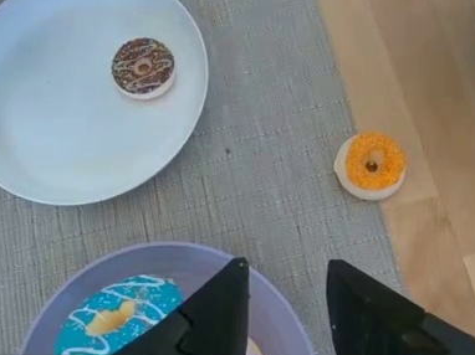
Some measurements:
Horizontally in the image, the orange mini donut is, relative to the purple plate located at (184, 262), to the right.
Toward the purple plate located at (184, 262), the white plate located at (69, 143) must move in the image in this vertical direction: down.
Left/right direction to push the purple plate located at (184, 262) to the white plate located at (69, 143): left.
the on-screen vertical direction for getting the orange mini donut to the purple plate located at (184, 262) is down
